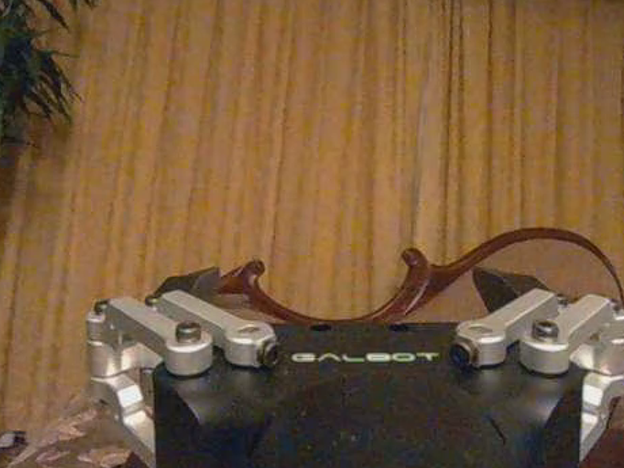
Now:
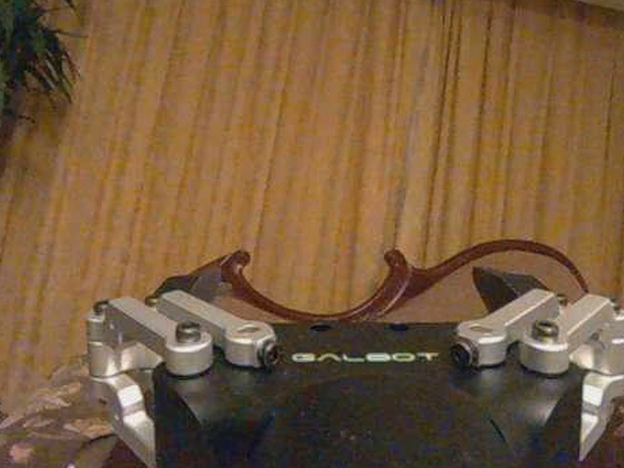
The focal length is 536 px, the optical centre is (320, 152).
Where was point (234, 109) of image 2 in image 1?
[237, 117]
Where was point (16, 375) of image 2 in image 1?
[40, 403]
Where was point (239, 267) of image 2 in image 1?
[254, 277]
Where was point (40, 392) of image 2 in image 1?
[55, 422]
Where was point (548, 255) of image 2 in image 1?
[571, 241]
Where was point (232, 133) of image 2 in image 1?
[238, 142]
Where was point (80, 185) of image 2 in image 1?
[89, 206]
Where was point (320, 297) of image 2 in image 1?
[341, 302]
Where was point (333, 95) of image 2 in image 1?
[337, 95]
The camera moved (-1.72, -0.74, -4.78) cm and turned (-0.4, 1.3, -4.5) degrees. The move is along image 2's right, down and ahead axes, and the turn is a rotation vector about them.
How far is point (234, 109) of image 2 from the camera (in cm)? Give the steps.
Same point in image 1: (237, 117)
Lens distortion: small
Corrected for the turn = (237, 117) rotated by (0.4, -1.3, 4.5) degrees = (228, 106)
Disparity in x = 228 - 234 = -6 px, too small to triangulate
Depth by eye ≈ 242.2 cm
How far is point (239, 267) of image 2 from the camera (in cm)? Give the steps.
Same point in image 1: (254, 277)
Lens distortion: small
Corrected for the turn = (254, 277) rotated by (0.4, -1.3, 4.5) degrees = (232, 267)
Disparity in x = 232 - 239 = -7 px, too small to triangulate
Depth by eye ≈ 185.8 cm
